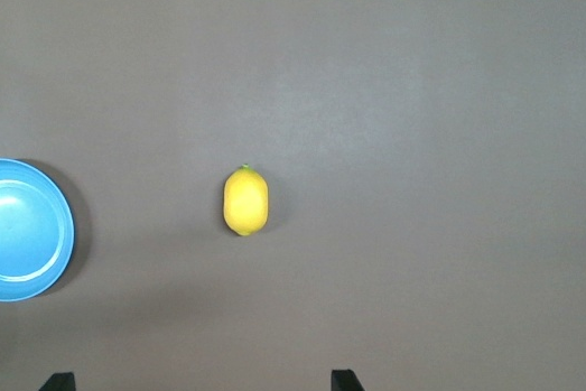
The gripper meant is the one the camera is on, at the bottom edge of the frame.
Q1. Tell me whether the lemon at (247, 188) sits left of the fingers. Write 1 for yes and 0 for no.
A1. 0

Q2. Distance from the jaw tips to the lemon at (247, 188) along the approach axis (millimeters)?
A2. 393mm.

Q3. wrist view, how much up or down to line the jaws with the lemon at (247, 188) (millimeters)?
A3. 53mm up.

